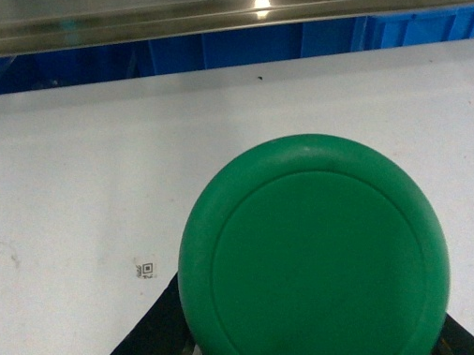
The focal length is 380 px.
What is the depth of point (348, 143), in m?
0.07
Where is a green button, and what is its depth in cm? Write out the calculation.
Location: (314, 247)
Opposite edges: (181, 244), (446, 244)
Apparent size = 446 - 181 = 265 px
Physical size: about 4.7 cm
Distance from the camera = focal length * physical size / apparent size = 380 * 4.7 / 265 = 6.7 cm
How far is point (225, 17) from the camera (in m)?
0.35
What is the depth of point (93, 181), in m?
0.35
